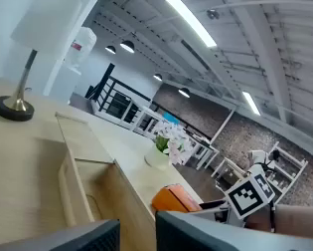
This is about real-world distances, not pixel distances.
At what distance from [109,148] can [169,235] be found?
0.50 metres

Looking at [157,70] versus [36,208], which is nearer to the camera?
[36,208]

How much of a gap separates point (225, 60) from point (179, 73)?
69.29 inches

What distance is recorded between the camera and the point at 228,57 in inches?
123.57

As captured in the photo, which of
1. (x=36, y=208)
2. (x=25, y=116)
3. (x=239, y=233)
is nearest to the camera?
(x=239, y=233)

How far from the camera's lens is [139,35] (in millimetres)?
4175

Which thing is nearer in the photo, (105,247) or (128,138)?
(105,247)

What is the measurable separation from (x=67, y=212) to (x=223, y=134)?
4.68 meters

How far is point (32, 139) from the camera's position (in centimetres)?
30.6

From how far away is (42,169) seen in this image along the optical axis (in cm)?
25.4

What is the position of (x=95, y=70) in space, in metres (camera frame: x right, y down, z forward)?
(-1.882, -1.768, 4.351)

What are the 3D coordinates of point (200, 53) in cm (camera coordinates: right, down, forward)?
(99.9, -162.6, 324.5)

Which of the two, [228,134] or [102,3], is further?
[228,134]

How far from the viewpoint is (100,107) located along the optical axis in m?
3.09

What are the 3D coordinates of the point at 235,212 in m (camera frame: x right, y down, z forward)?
(0.161, 0.166, 0.252)

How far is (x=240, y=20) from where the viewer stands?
65.45 inches

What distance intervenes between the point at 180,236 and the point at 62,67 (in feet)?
5.35

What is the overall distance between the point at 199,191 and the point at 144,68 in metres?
3.87

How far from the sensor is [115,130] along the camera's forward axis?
30.20 inches

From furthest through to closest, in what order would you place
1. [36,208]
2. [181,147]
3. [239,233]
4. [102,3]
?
[102,3] → [181,147] → [36,208] → [239,233]

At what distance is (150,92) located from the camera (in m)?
4.78

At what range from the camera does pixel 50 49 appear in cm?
31.4

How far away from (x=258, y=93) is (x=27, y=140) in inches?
173.98
